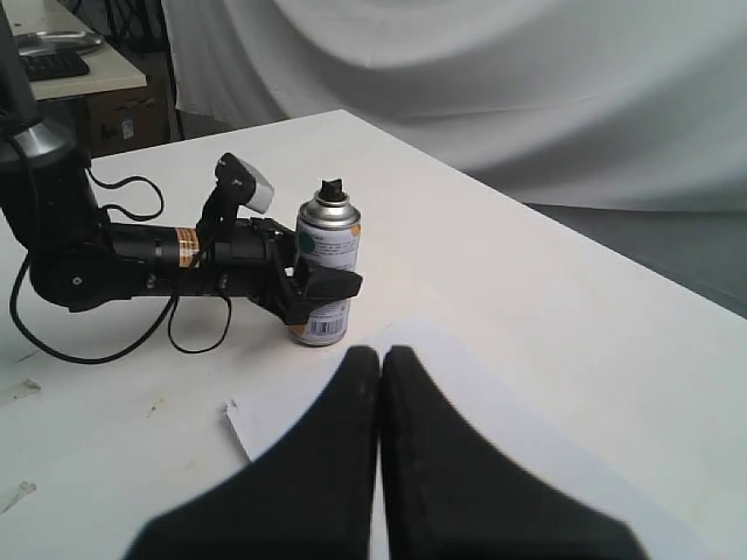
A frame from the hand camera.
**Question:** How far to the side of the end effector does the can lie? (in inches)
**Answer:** Left: 1.3 inches.

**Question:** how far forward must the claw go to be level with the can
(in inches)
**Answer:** Approx. 13.8 inches.

